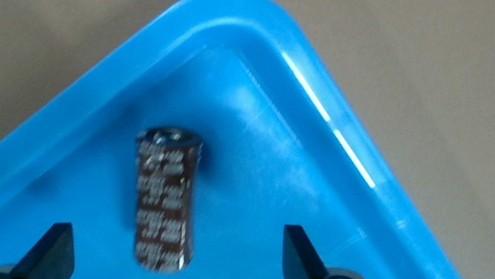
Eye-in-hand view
- Shift needed to aim at the electrolytic capacitor at (170, 151), excluding any forward motion?
- 0.2 cm left, 4.5 cm up
